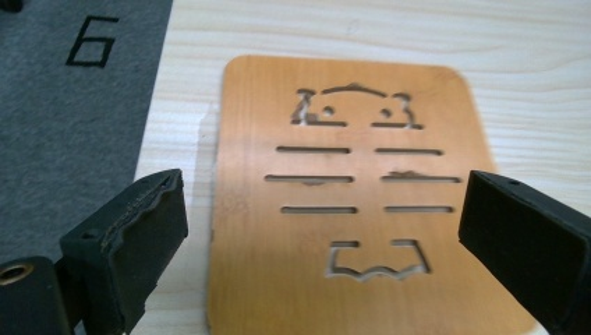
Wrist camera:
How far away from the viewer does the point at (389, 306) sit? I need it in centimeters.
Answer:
Approx. 12.6cm.
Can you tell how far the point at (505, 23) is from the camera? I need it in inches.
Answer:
Approx. 8.3in.
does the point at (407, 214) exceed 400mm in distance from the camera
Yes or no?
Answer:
No.
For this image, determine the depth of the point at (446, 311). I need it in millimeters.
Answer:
Approx. 128mm.
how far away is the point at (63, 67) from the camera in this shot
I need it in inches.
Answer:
Approx. 34.7in.
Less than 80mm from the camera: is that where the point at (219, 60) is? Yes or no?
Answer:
No.
